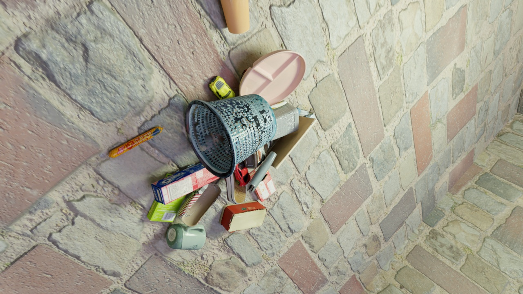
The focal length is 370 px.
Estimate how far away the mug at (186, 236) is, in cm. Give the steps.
Edges: (166, 236), (205, 237)
True size ≈ 13.0 cm
Apparent size = √((205 − 166)² + (237 − 236)²) = 39 px
Depth = focal length × true size / apparent size = 370 × 13.0 / 39 = 123.3 cm
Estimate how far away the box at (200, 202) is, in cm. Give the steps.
Edges: (214, 183), (182, 223)
True size ≈ 16.5 cm
Apparent size = √((214 − 182)² + (223 − 183)²) = 51 px
Depth = focal length × true size / apparent size = 370 × 16.5 / 51 = 119.7 cm
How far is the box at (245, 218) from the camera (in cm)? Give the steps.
Edges: (219, 219), (266, 213)
True size ≈ 17.5 cm
Apparent size = √((266 − 219)² + (219 − 213)²) = 47 px
Depth = focal length × true size / apparent size = 370 × 17.5 / 47 = 137.8 cm
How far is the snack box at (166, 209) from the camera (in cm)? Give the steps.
Edges: (147, 217), (185, 195)
True size ≈ 13.5 cm
Apparent size = √((185 − 147)² + (217 − 195)²) = 44 px
Depth = focal length × true size / apparent size = 370 × 13.5 / 44 = 113.5 cm
